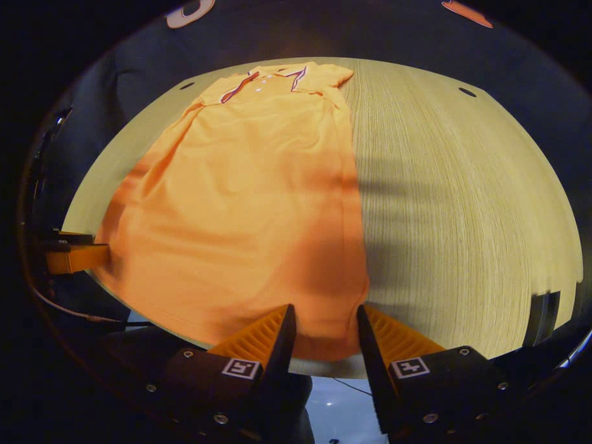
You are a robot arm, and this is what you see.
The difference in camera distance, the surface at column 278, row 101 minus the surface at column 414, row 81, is -38 mm.
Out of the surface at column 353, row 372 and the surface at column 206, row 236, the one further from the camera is the surface at column 206, row 236.
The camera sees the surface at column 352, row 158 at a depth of 185 mm.
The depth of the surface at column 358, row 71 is 328 mm.
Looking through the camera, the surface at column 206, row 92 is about 305 mm away.
